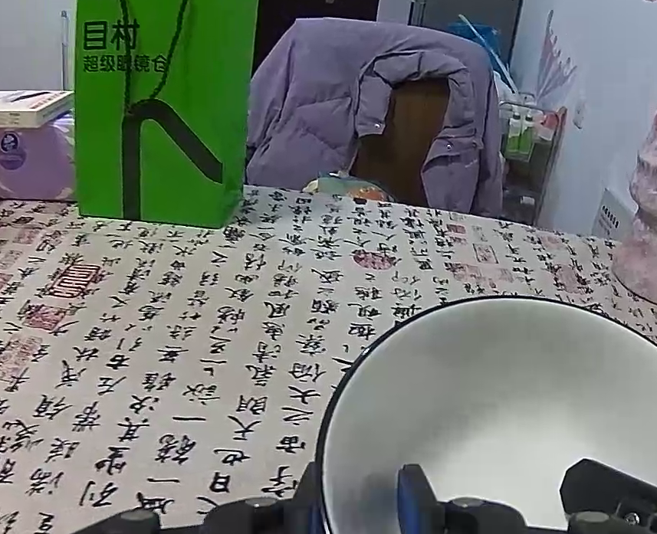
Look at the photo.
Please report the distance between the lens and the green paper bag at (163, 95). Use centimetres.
Roughly 55.2 centimetres
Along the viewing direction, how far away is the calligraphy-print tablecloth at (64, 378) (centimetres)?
Roughly 37.8 centimetres
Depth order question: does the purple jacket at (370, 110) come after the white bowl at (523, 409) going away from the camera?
Yes
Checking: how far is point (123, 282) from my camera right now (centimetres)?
Roughly 49.9 centimetres
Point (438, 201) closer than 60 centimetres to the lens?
No
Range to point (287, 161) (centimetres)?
Roughly 122.7 centimetres
